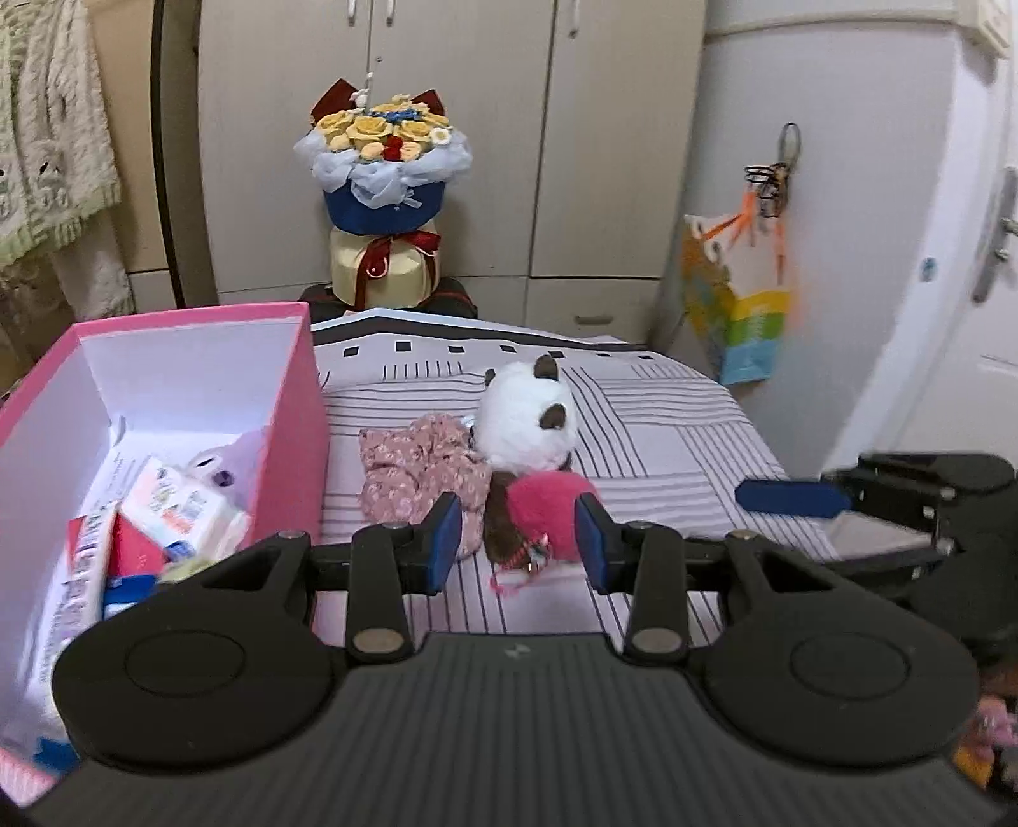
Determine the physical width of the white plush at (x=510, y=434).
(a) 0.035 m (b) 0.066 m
(b)
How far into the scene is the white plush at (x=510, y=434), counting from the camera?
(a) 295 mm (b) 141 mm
(a)
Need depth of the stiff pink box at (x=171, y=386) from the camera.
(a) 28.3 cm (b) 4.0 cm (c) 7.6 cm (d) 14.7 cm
(a)
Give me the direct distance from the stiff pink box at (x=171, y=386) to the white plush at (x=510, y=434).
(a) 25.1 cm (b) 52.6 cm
(a)
